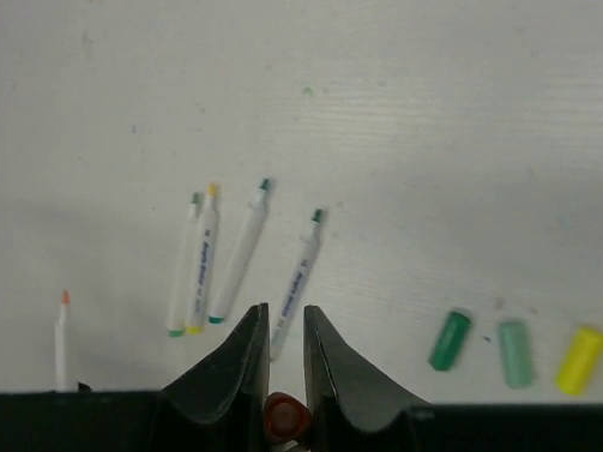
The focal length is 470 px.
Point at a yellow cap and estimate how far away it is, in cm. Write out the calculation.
Position in the image: (586, 347)
Edges: (565, 391), (595, 330)
Span in the image = √((595 - 565)² + (391 - 330)²) = 68 px
True span ≈ 3.1 cm
Depth = focal length · true span / span in the image = 470 · 3.1 / 68 = 21.4 cm
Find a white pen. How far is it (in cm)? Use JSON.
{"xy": [255, 215], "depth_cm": 30.4}
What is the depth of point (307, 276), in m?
0.296
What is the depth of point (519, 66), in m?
0.218
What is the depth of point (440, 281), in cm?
25.1
